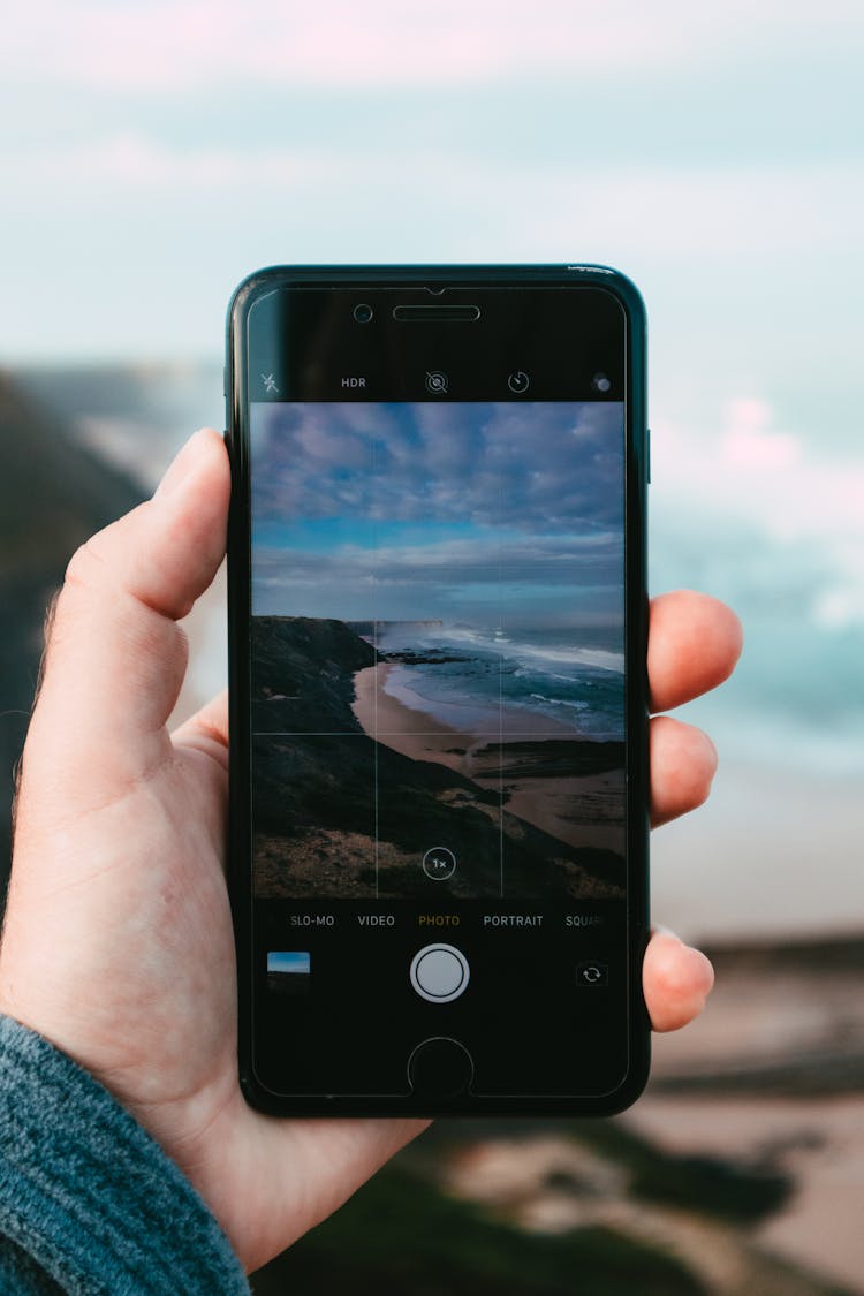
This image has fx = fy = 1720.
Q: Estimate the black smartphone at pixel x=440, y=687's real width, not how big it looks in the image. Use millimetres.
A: My estimate is 66 mm.
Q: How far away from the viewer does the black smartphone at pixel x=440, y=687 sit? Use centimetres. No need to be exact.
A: It's 28 cm away.
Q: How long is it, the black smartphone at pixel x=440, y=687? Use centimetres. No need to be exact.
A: It's 14 cm long.
